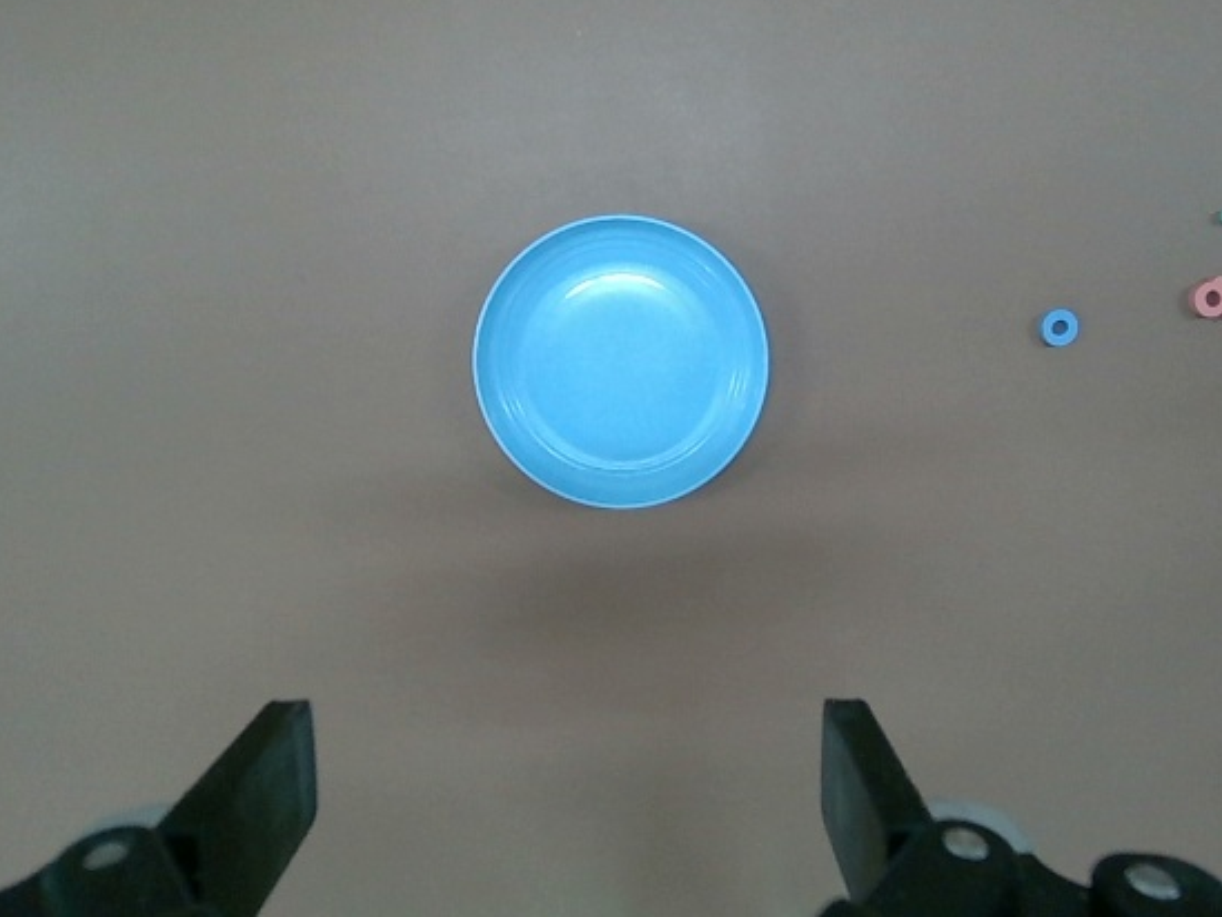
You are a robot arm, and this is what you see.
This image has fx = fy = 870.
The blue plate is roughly 19.5 centimeters across.
